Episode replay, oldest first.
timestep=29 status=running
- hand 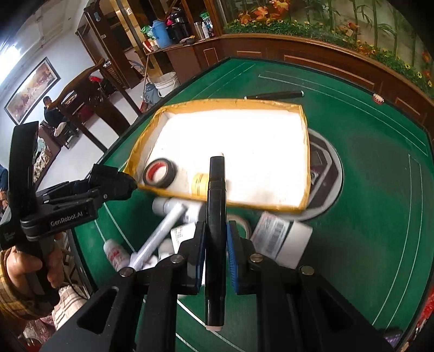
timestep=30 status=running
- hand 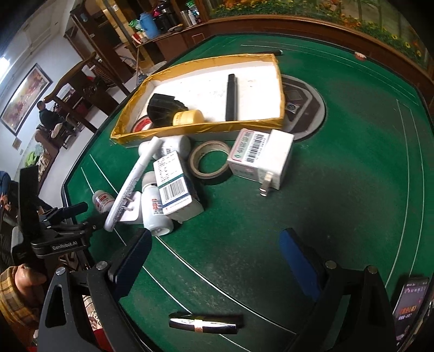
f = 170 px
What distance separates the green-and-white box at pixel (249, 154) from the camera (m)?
Approximately 0.163 m.
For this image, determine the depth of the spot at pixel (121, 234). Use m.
Approximately 0.208 m.
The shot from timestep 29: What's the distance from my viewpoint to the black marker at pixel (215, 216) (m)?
Approximately 0.122 m.
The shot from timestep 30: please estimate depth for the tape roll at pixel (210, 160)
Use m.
Approximately 0.216 m.
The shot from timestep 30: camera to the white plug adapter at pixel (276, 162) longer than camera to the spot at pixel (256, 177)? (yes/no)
No.
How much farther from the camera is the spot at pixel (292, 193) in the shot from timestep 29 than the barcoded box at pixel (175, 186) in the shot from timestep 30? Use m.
0.039 m.
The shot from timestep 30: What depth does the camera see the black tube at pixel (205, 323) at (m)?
Approximately 0.118 m.
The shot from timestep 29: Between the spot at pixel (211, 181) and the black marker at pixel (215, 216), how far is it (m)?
Approximately 0.030 m.
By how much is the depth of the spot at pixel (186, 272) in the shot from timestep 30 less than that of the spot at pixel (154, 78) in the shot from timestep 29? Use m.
1.719 m.
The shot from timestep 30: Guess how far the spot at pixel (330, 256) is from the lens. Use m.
Approximately 0.126 m.
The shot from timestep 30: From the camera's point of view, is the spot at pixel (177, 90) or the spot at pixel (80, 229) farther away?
The spot at pixel (177, 90).
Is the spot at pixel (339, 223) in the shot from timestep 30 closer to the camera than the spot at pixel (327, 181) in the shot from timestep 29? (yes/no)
Yes.
